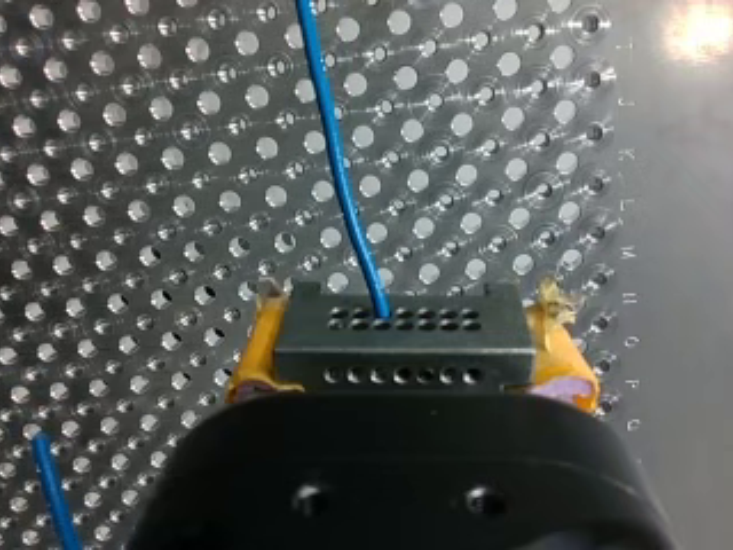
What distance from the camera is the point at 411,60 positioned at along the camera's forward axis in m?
0.267

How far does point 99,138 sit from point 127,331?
86mm

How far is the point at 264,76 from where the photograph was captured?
276mm

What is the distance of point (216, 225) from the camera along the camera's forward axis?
0.301m

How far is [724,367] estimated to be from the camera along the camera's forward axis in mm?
289

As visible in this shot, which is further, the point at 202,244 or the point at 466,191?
the point at 202,244

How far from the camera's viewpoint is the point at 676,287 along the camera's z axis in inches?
11.05

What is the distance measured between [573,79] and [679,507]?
202mm

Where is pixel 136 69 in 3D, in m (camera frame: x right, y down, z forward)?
(-0.092, -0.082, 0.282)

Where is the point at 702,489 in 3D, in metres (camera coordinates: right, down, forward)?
(0.154, 0.098, 0.308)

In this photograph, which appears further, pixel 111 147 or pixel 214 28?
pixel 111 147

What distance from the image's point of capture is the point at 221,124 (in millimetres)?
284

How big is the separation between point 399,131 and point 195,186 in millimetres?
89

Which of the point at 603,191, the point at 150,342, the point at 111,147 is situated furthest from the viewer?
the point at 150,342

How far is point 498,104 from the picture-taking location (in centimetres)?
26.8

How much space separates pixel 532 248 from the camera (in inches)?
11.16

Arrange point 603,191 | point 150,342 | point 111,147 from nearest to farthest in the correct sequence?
point 603,191 → point 111,147 → point 150,342

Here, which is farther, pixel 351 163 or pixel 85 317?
pixel 85 317

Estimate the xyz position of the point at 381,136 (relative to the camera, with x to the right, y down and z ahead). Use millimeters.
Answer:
(6, -56, 277)

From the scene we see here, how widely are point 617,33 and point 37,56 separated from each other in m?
0.228

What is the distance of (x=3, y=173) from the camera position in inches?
11.96

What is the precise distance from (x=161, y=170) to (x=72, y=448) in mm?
150

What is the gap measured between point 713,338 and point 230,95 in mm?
225
